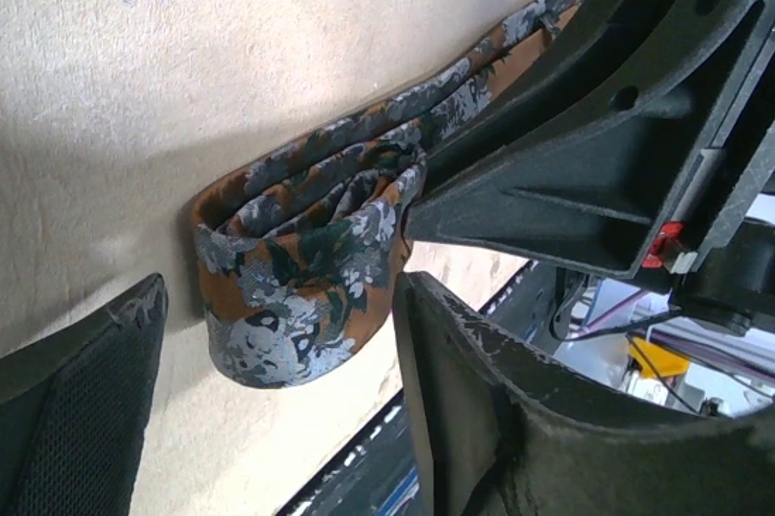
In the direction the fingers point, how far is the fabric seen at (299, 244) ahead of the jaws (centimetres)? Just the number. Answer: 0.9
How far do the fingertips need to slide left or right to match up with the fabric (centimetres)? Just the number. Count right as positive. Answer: 0.2
